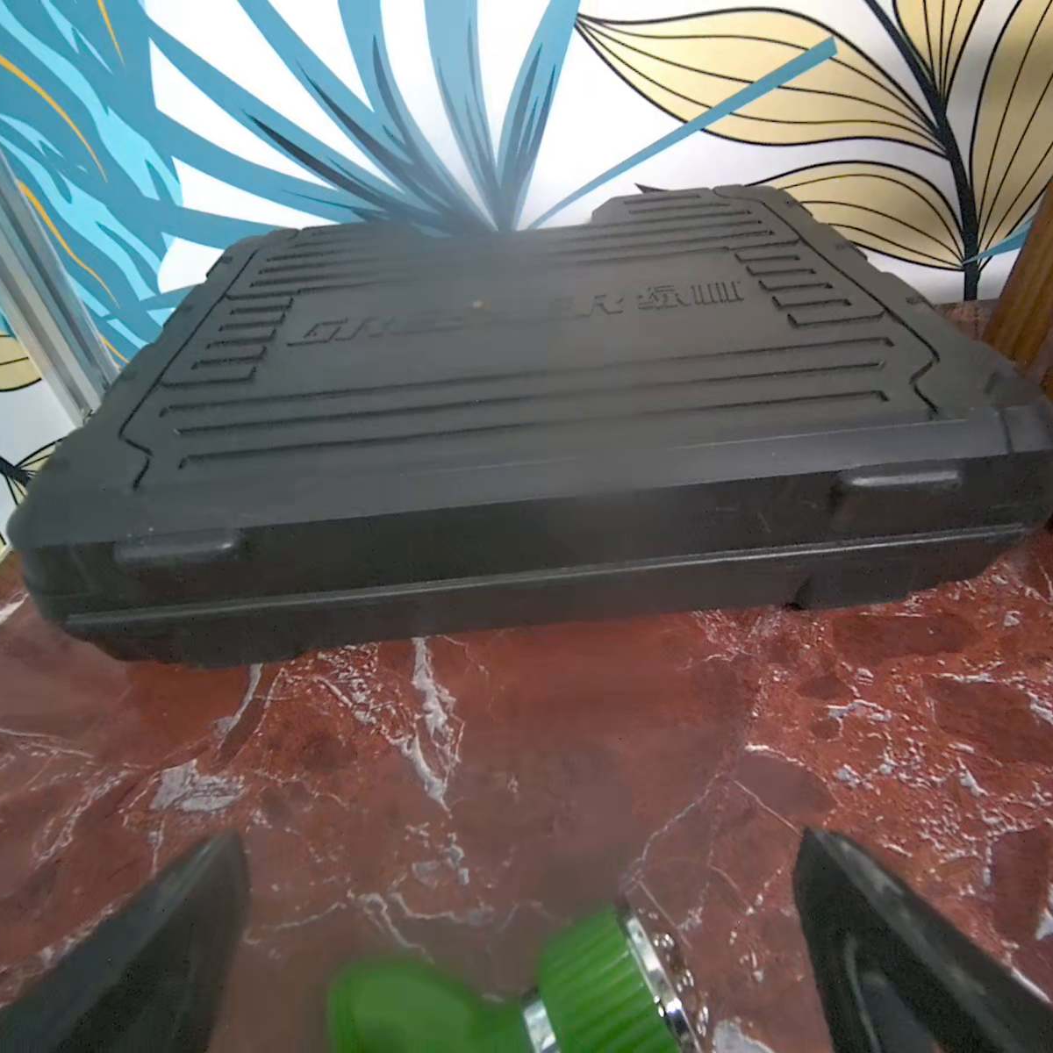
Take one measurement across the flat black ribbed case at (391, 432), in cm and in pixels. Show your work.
Real span ≈ 34.5 cm
Edges: (43, 466), (1021, 372)
Span in the image = √((1021 − 43)² + (466 − 372)²) = 983 px
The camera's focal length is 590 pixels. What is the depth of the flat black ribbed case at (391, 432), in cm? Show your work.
Distance from the camera = focal length × real span / span in the image = 590 × 34.5 / 983 = 20.7 cm
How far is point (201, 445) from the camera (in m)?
0.213
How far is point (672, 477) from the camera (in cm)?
19.0
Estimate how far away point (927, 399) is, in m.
0.200
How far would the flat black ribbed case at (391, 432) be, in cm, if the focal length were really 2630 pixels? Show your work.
Distance from the camera = focal length × real span / span in the image = 2630 × 34.5 / 983 = 92.3 cm
